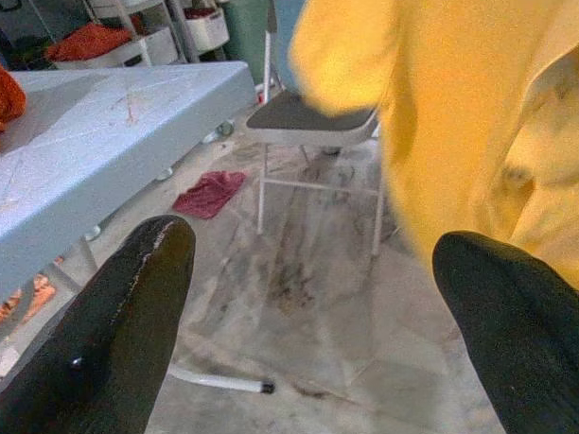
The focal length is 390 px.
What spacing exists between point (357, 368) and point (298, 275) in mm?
346

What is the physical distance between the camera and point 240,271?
1231 millimetres

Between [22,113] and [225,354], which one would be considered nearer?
[22,113]

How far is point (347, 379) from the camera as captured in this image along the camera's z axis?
897mm

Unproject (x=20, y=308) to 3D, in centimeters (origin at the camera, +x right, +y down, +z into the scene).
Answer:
(-47.8, 16.3, 68.9)

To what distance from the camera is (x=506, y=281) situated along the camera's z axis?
0.07m

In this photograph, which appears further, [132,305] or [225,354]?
[225,354]

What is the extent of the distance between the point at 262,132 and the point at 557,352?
1064 millimetres

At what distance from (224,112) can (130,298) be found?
42.4 centimetres

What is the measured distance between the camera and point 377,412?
834 mm

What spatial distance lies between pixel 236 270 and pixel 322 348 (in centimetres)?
39.7

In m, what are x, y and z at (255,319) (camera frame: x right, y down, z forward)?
(-0.093, 0.284, 1.075)

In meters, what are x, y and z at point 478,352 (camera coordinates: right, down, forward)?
(0.040, 0.029, 0.080)

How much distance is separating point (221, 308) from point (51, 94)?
2.398 ft

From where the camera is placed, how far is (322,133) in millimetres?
1012

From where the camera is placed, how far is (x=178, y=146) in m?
0.41

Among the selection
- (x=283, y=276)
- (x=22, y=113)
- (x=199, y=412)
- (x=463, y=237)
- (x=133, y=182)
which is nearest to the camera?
(x=463, y=237)

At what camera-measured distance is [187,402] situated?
92.5 centimetres

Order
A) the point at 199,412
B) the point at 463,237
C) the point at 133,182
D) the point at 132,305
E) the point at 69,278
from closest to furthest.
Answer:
the point at 132,305, the point at 463,237, the point at 133,182, the point at 69,278, the point at 199,412

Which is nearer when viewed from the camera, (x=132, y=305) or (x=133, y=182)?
(x=132, y=305)

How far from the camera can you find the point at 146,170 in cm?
37.6

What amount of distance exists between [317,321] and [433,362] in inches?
11.97

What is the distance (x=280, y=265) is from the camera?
1.22 m
